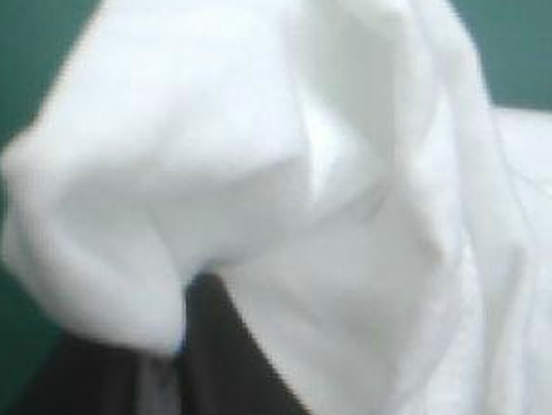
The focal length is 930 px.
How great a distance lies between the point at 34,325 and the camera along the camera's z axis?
283 millimetres

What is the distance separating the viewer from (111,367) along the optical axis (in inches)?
3.65

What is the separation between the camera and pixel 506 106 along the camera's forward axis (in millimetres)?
299

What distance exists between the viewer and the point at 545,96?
30.0cm

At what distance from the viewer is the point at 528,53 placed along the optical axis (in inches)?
11.74

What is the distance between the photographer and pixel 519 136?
0.885 feet

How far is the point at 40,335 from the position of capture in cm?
28.3
